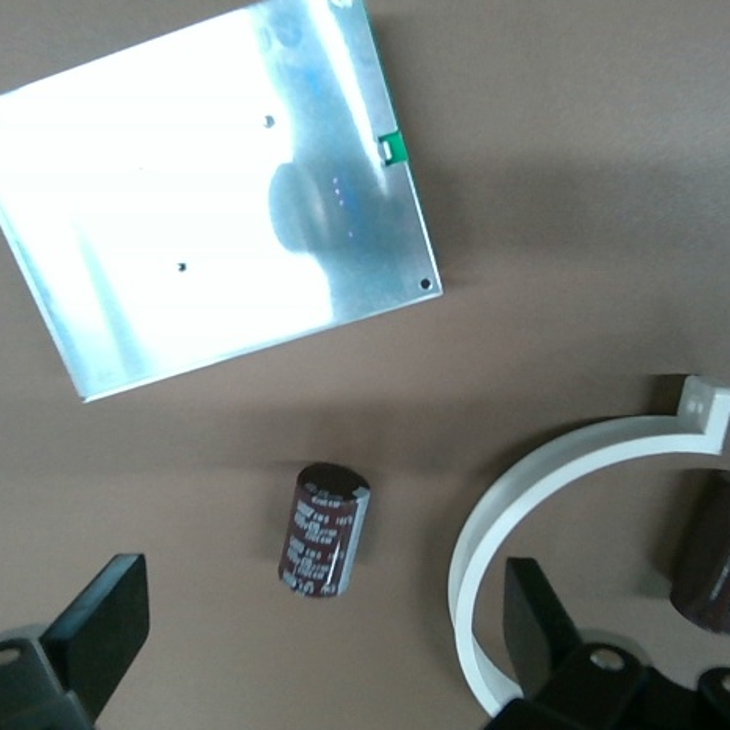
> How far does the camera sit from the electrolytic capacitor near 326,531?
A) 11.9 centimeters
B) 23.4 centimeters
B
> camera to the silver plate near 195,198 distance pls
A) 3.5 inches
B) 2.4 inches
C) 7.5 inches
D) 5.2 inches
C
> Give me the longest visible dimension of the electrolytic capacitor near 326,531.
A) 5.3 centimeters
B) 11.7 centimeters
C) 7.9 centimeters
A
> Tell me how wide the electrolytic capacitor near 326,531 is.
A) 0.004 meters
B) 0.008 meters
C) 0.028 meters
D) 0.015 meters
C
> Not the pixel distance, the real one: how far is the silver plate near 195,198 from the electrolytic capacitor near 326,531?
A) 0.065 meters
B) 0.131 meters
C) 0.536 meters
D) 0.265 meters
B
